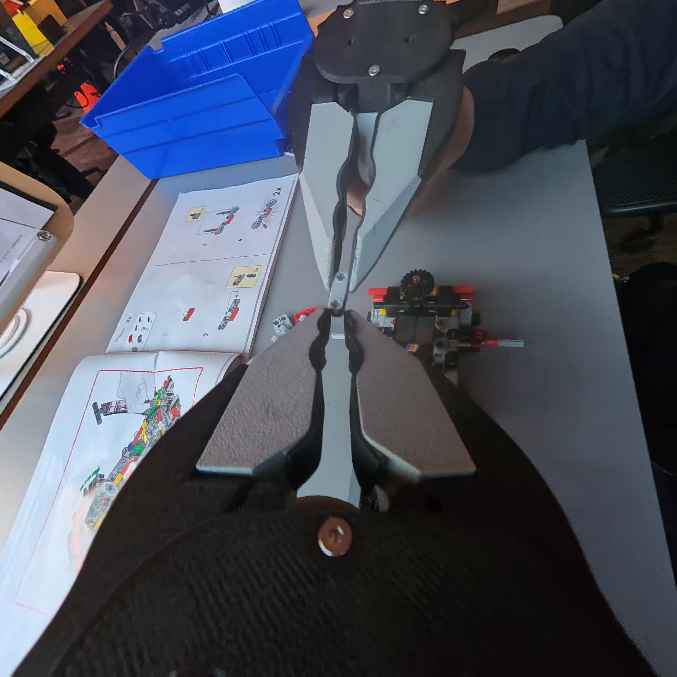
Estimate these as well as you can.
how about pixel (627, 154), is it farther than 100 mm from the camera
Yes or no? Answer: yes
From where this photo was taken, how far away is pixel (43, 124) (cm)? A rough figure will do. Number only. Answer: 133
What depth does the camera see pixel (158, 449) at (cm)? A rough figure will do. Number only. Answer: 7
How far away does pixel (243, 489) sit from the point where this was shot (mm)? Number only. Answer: 61
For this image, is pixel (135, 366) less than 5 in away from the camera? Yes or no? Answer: no
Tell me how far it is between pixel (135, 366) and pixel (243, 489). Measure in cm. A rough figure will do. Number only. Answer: 29
